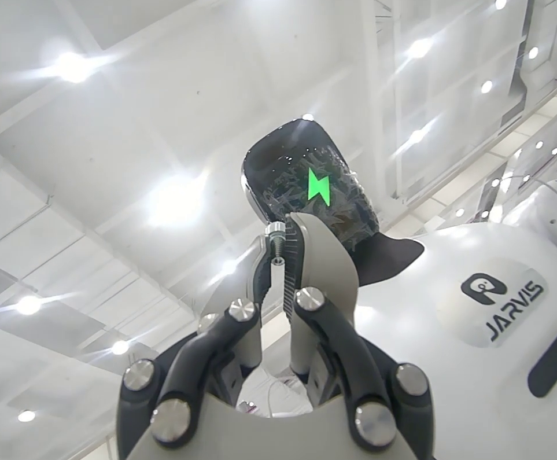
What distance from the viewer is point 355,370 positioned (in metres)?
0.07

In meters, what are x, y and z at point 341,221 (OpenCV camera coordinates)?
(0.093, -0.013, 0.390)

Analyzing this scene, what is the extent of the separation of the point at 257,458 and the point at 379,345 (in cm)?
25.6

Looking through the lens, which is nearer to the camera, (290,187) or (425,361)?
(425,361)

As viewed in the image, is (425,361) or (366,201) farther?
(366,201)

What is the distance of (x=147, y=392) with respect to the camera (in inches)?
2.63

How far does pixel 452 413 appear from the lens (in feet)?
0.72

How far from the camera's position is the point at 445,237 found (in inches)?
13.63

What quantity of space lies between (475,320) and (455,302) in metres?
0.02

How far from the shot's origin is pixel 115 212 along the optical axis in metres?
3.09

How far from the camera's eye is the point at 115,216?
3.06m

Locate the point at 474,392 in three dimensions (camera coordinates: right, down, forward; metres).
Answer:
(0.157, 0.129, 0.215)

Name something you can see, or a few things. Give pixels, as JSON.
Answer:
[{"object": "small threaded screw", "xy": [275, 241]}]

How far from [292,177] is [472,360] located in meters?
0.28

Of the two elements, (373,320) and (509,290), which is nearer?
(509,290)

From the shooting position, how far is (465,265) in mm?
277

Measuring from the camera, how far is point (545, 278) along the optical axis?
0.24 meters

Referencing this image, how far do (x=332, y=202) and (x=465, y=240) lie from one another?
162mm
